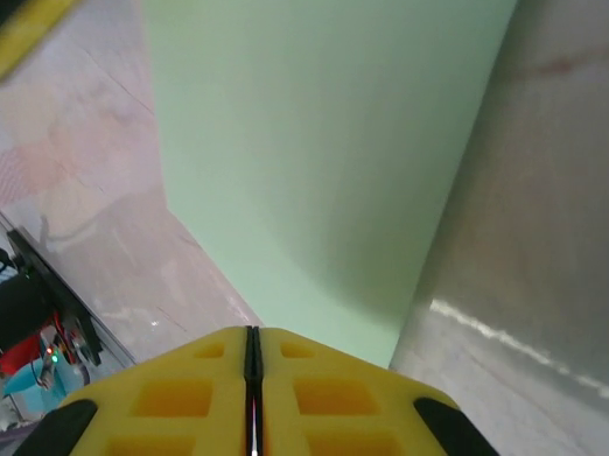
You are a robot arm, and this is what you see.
Q: Compute the x-y correction (tool frame, no approach) needed to point the gripper at the green paper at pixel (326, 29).
A: 1.3 centimetres right, then 6.0 centimetres up
Q: Estimate how far from the lens the green paper is.
A: About 8.5 centimetres
